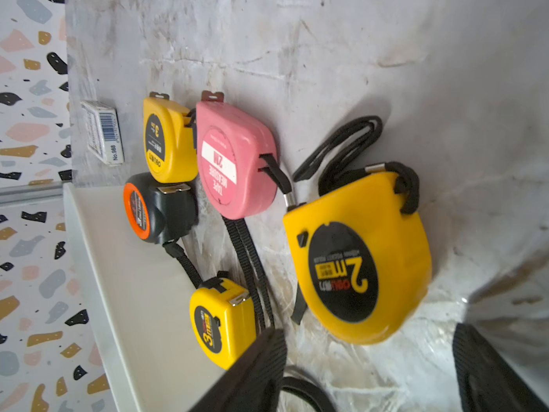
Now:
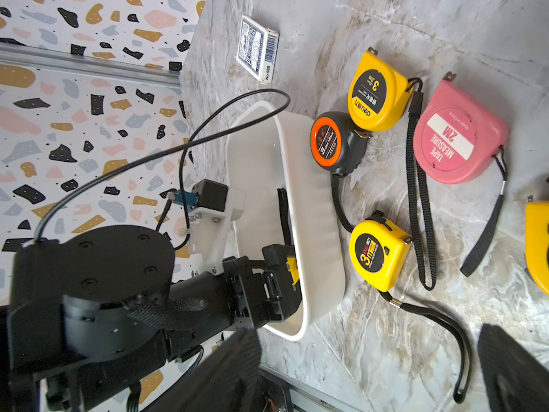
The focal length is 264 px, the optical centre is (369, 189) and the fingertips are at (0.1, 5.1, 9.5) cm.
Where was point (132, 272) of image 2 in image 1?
out of view
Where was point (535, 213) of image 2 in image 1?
[289, 225]
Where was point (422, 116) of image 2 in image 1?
[198, 148]
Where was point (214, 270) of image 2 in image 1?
out of view
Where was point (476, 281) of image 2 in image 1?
[313, 325]
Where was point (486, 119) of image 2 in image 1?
[235, 130]
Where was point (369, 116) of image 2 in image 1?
[161, 167]
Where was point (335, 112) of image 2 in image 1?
[138, 175]
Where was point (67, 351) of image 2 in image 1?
out of view
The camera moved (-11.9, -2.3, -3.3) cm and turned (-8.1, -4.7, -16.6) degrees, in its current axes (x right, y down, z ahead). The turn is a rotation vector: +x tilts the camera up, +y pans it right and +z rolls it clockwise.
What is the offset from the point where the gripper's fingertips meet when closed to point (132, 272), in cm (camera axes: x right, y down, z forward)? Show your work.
In image 1: out of view, so can't triangulate
Depth ≈ 16.2 cm
Right of the camera ≈ -14.6 cm
Down from the camera ≈ 4.8 cm
Offset = (right, down, depth) - fingertips = (-14.6, 4.8, 16.2) - (0.1, 5.1, 9.5) = (-14.7, -0.3, 6.7) cm
Is that point where the fingertips would close? no
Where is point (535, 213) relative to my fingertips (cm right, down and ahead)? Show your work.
In image 1: (289, 225)
Lens distortion: small
Without the rotation = (289, 225) rotated by (8.1, 4.7, 16.6) degrees = (311, 167)
Disparity in x = 311 - 535 = -224 px
Pixels from centre = 311 - 369 = -58 px
Depth = (focal length * move right - pixels from centre * move ahead) / disparity = (264 * (-11.9) - (-58) * (-3.3)) / (-224) = (-3141.6 - 191.4) / (-224) = -3333 / (-224) = 14.9 cm
Right of the camera = (x - centre x) * depth / focal length = (535 - 369) * 14.9 / 264 = 9.4 cm
Down from the camera = (y - centre y) * depth / focal length = (213 - 189) * 14.9 / 264 = 1.4 cm
Offset = (right, down, depth) - fingertips = (9.4, 1.4, 14.9) - (0.1, 5.1, 9.5) = (9.3, -3.7, 5.4) cm
Is that point where the fingertips would close? no
